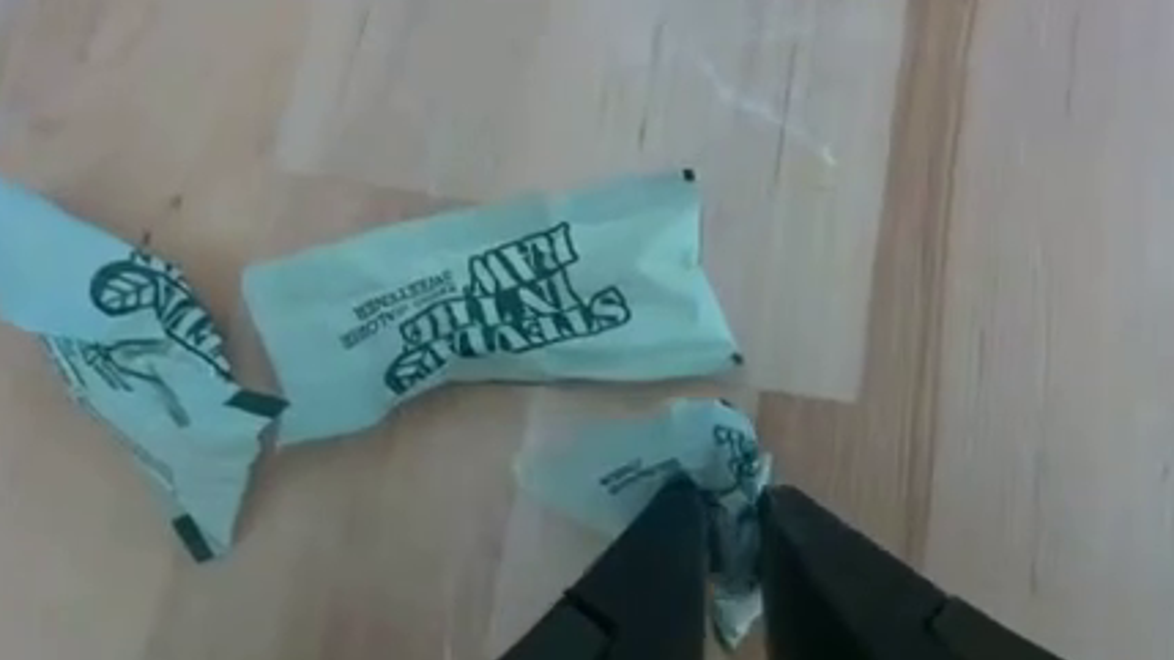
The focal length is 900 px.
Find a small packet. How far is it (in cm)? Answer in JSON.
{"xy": [540, 288], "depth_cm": 12.0}
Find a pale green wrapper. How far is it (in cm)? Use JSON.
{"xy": [595, 477], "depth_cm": 11.7}
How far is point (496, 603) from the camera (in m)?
0.11
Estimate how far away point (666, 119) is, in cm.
12.8
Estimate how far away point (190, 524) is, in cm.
11.5
